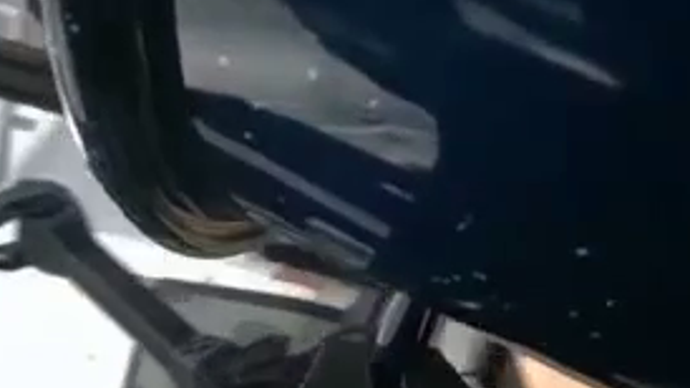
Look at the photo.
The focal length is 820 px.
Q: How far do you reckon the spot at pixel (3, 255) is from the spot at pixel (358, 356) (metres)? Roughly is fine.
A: 0.75 metres.
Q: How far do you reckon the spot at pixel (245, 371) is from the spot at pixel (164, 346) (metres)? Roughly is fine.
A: 0.07 metres.
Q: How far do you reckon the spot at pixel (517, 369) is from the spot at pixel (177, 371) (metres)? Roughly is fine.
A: 0.35 metres.
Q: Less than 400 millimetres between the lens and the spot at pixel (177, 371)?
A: No.
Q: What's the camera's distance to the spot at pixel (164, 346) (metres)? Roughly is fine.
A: 0.72 metres.
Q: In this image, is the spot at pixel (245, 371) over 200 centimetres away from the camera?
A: No.
